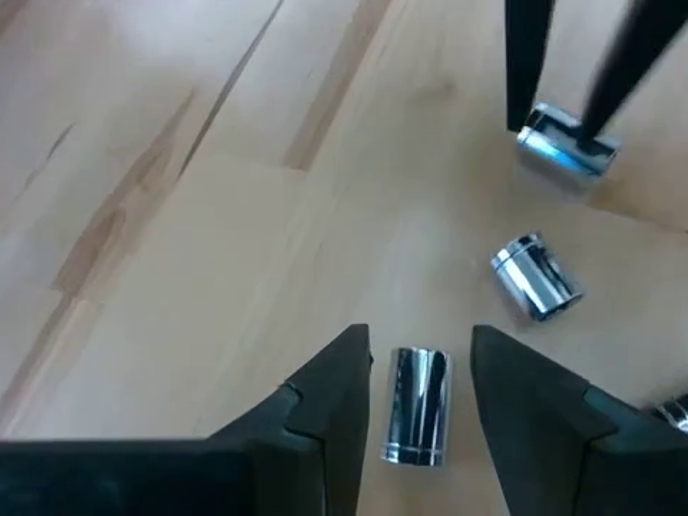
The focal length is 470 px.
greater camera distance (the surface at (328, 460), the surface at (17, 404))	The surface at (17, 404)
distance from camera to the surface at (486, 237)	13.7 centimeters
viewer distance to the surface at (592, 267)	12.7 centimeters
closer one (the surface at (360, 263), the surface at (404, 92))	The surface at (360, 263)
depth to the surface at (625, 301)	12.2 centimeters
